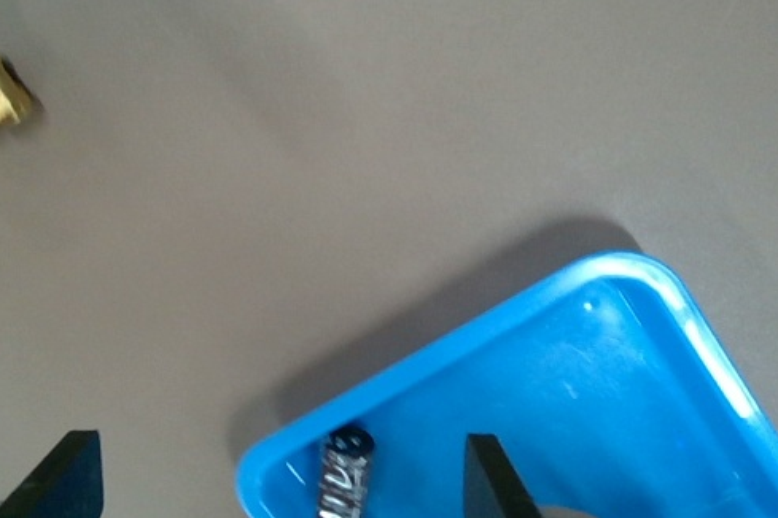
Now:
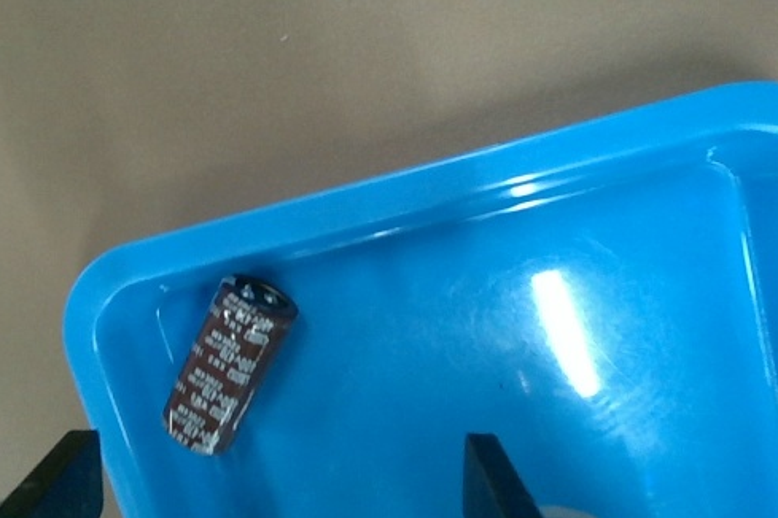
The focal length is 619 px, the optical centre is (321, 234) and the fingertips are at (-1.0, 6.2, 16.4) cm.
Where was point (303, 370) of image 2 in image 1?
[390, 470]
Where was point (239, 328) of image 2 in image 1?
[344, 469]
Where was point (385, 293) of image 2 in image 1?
[425, 413]
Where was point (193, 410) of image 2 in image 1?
out of view
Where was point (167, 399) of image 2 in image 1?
out of view
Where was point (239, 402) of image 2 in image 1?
[360, 509]
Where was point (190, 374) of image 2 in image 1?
[323, 501]
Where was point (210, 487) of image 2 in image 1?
out of view
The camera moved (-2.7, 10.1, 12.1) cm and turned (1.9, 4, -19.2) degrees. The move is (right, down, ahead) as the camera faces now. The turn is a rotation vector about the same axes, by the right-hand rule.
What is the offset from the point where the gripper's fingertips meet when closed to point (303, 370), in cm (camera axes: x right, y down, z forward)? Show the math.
In image 1: (390, 470)
Lens distortion: small
With the camera's turn undone = (390, 470) rotated by (-1.9, -4, 19.2) degrees = (262, 496)
Disparity in y = 496 − 370 = 126 px
Pixels from centre = 496 − 234 = 262 px
Depth = (focal length × move down − pixels from centre × move ahead) ÷ disparity = (619 × 10.1 − 262 × 12.1) ÷ 126 = (6251.9 − 3170.2) ÷ 126 = 3081.7 ÷ 126 = 24.5 cm
Right of the camera = (x − centre x) × depth ÷ focal length = (303 − 321) × 24.5 ÷ 619 = -0.7 cm
Down from the camera = (y − centre y) × depth ÷ focal length = (370 − 234) × 24.5 ÷ 619 = 5.4 cm
From the fingertips = (right, down, depth) − fingertips = (-0.7, 5.4, 24.5) − (-1.0, 6.2, 16.4) = (0.3, -0.8, 8.1) cm
Would the fingertips close on that exact spot? no
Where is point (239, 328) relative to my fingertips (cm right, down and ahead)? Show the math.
In image 1: (344, 469)
Lens distortion: small
With the camera's turn undone = (344, 469) rotated by (-1.9, -4, 19.2) degrees = (218, 481)
Disparity in y = 481 − 328 = 153 px
Pixels from centre = 481 − 234 = 247 px
Depth = (focal length × move down − pixels from centre × move ahead) ÷ disparity = (619 × 10.1 − 247 × 12.1) ÷ 153 = (6251.9 − 2988.7) ÷ 153 = 3263.2 ÷ 153 = 21.3 cm
Right of the camera = (x − centre x) × depth ÷ focal length = (239 − 321) × 21.3 ÷ 619 = -2.8 cm
Down from the camera = (y − centre y) × depth ÷ focal length = (328 − 234) × 21.3 ÷ 619 = 3.2 cm
From the fingertips = (right, down, depth) − fingertips = (-2.8, 3.2, 21.3) − (-1.0, 6.2, 16.4) = (-1.8, -3.0, 4.9) cm
Would the fingertips close on that exact spot? no
